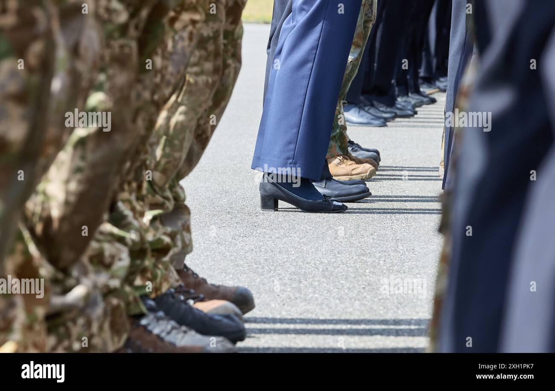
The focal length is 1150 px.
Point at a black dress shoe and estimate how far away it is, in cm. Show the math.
Pixel: (200, 318)
Endpoints: (145, 298), (245, 336)
Size in pixels = sqrt((245 - 145)**2 + (336 - 298)**2) = 107 px
Actual size ~ 23.3 cm
Distance = focal length * actual size / size in pixels = 1150 * 23.3 / 107 = 250.4 cm
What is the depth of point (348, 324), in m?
2.633
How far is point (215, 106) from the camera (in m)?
2.739
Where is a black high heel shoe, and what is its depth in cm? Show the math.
Pixel: (294, 199)
Endpoints: (261, 192), (346, 209)
Size in pixels = sqrt((346 - 261)**2 + (209 - 192)**2) = 87 px
Actual size ~ 28.0 cm
Distance = focal length * actual size / size in pixels = 1150 * 28.0 / 87 = 370.1 cm
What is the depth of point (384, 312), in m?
2.725
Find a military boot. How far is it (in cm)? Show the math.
Pixel: (169, 337)
Endpoints: (129, 332), (236, 348)
Size in pixels = sqrt((236 - 129)**2 + (348 - 332)**2) = 108 px
Actual size ~ 22.0 cm
Distance = focal length * actual size / size in pixels = 1150 * 22.0 / 108 = 234.3 cm
